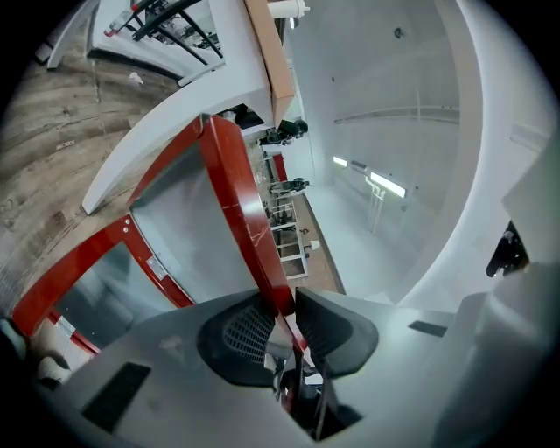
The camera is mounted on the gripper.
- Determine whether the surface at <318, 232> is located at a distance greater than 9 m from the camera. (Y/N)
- N
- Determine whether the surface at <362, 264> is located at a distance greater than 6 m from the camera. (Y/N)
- N
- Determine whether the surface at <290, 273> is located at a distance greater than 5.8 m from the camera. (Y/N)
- N
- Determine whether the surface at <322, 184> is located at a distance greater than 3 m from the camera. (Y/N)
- Y
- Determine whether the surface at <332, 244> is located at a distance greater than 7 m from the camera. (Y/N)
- N
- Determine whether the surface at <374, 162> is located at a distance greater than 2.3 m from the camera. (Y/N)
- Y
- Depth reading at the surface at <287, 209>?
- Approximately 4.1 m.
